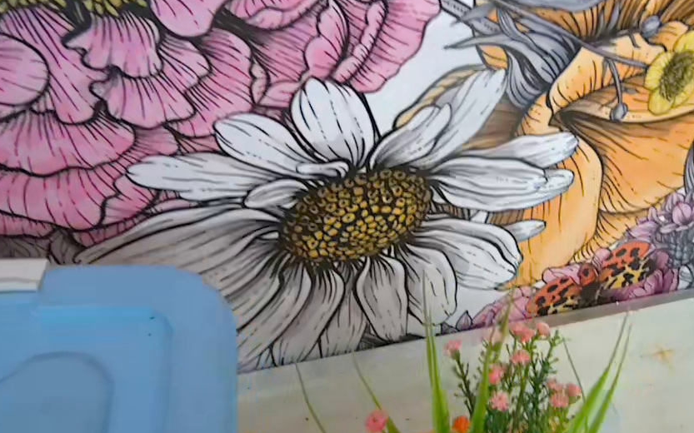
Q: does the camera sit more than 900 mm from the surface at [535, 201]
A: nope
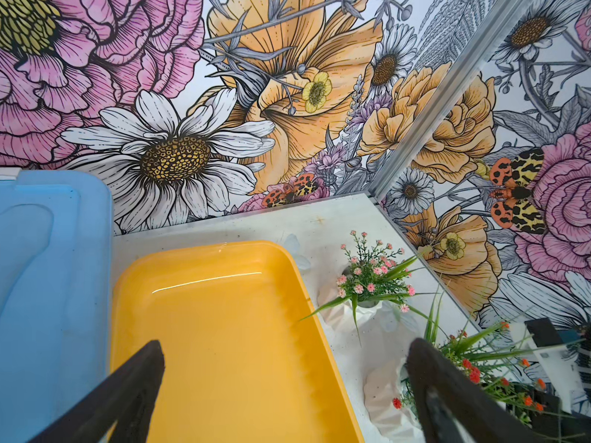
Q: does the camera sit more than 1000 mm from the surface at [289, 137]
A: nope
